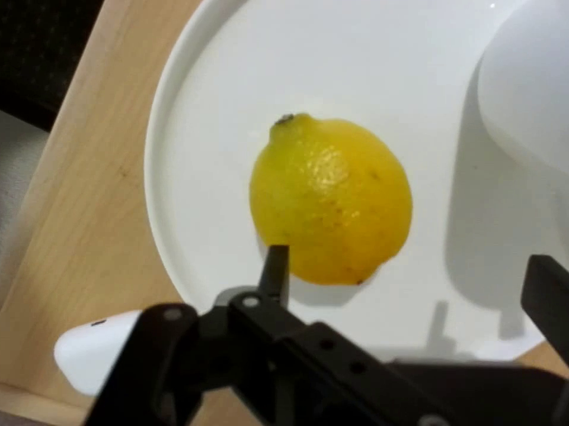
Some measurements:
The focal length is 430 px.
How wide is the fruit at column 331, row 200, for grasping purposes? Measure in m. About 0.070 m, judging by the image.
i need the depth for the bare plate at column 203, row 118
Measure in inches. It's roughly 8.5 in from the lens.
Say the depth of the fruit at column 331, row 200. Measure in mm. Roughly 169 mm from the viewpoint.
